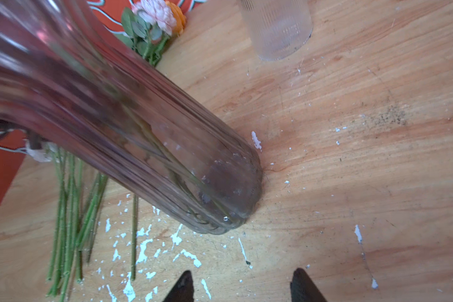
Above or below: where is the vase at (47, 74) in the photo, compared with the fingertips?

above

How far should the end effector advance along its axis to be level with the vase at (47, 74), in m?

0.026 m

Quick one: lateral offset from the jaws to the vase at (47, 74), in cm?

7.5 cm to the left

